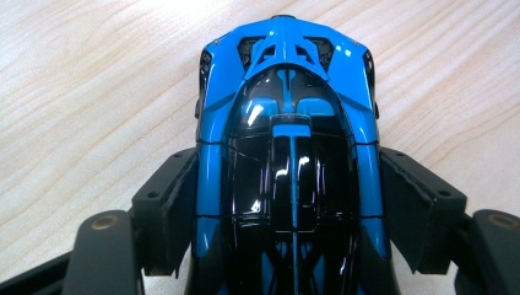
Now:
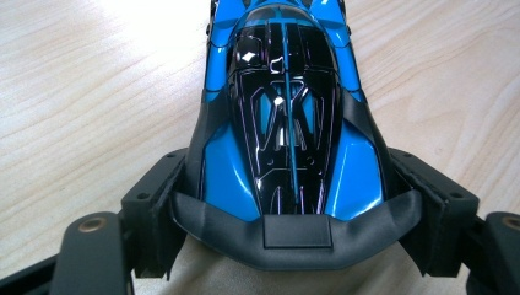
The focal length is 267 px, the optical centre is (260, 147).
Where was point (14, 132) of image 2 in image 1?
out of view
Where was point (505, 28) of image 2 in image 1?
out of view
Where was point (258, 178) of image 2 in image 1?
out of view
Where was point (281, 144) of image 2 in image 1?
out of view
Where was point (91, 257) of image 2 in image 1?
on the gripper
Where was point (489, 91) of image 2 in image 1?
out of view
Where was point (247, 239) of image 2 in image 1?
out of view
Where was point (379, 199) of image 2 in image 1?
out of view
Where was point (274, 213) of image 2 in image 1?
out of view
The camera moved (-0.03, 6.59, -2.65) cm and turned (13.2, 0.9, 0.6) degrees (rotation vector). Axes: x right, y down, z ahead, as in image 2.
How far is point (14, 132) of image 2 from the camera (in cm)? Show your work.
Match in image 1: out of view, so can't triangulate
Depth ≈ 12.2 cm
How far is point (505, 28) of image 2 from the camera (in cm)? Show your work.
Match in image 1: out of view, so can't triangulate
Depth ≈ 16.0 cm
